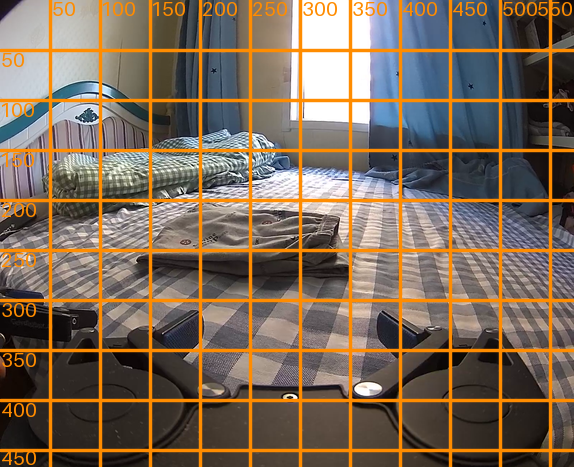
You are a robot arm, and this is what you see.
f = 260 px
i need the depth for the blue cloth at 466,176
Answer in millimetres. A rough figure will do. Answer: I'd say 1067 millimetres.
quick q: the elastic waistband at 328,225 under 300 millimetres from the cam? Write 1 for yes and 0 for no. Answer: 0
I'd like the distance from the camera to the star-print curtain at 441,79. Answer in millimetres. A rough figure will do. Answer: Maybe 1103 millimetres.
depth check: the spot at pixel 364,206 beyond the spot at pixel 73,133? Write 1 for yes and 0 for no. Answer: 0
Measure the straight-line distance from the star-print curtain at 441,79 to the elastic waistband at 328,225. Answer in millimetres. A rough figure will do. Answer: 1388 millimetres
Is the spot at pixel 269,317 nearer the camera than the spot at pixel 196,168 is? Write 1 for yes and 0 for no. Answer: 1
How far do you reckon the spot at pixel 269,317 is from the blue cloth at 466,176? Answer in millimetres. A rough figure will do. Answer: About 1268 millimetres apart.
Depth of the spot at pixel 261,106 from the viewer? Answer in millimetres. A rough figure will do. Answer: Roughly 1497 millimetres from the viewpoint.
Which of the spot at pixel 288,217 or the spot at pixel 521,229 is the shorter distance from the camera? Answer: The spot at pixel 288,217, I think.
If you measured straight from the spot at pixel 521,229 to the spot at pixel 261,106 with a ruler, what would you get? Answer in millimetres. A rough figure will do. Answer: ~1503 millimetres
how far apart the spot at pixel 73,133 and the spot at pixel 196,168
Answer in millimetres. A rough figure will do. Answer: They're about 809 millimetres apart.
